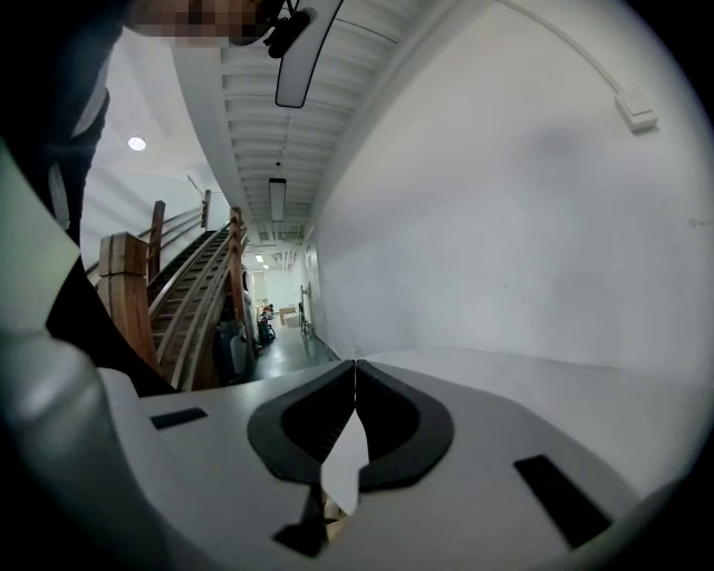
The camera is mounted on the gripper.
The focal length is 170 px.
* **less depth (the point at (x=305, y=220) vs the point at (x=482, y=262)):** point at (x=482, y=262)
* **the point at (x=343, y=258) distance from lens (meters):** 1.53
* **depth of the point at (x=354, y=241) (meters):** 1.26
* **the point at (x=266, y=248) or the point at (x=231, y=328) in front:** point at (x=231, y=328)
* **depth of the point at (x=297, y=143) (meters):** 1.30
